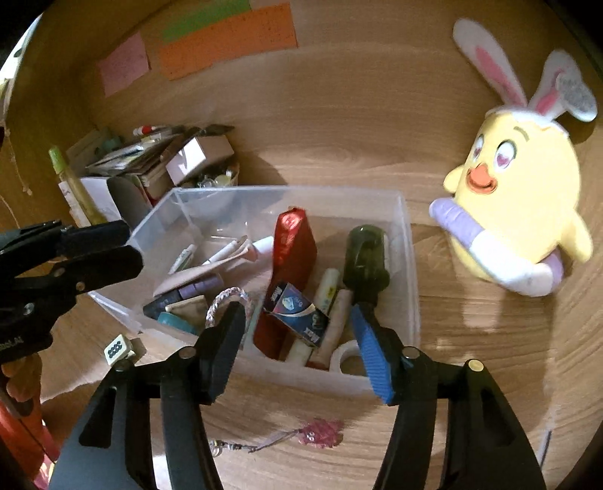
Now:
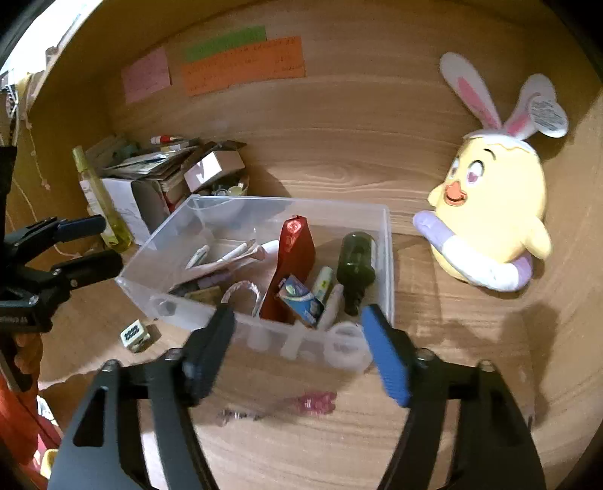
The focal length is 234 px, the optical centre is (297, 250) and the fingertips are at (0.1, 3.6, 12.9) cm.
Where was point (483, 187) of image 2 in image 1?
[516, 172]
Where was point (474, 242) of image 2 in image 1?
[506, 237]
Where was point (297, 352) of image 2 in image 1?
[297, 376]
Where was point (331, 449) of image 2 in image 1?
[339, 483]
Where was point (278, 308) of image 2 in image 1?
[273, 327]
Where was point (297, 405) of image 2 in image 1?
[299, 437]
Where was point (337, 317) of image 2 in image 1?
[344, 332]
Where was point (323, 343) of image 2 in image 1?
[329, 364]
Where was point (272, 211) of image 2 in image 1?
[266, 201]
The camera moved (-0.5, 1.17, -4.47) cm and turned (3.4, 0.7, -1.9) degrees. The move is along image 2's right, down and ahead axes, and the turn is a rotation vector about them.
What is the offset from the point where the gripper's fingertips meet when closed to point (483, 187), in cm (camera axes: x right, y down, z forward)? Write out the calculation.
Match in image 1: (516, 172)
Lens distortion: too large to triangulate
Depth by eye ~ 16.2 cm
Right of the camera ~ 17.5 cm
Down from the camera ~ -5.9 cm
Offset = (right, down, depth) - fingertips = (17.5, -5.9, 16.2) - (0.1, 3.6, 12.9) = (17.4, -9.5, 3.3) cm
Is that point where the fingertips would close? no
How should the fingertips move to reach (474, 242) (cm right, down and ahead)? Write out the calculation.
Match in image 1: (506, 237)
Lens distortion: too large to triangulate
Depth by eye ~ 17.3 cm
Right of the camera ~ 16.7 cm
Down from the camera ~ -0.8 cm
Offset = (right, down, depth) - fingertips = (16.7, -0.8, 17.3) - (0.1, 3.6, 12.9) = (16.6, -4.4, 4.4) cm
Is that point where the fingertips would close? no
